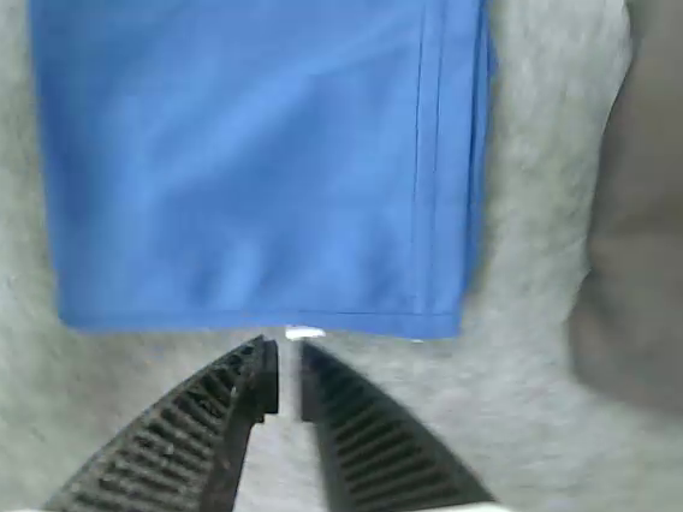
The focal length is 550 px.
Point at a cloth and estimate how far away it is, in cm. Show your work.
Position in the image: (262, 162)
Edges: (43, 169), (481, 169)
Apparent size = 481 - 43 = 438 px
True size ≈ 17.8 cm
Depth = focal length × true size / apparent size = 550 × 17.8 / 438 = 22.4 cm
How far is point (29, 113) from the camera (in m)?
0.227
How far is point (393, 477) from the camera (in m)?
0.090
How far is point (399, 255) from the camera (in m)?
0.221
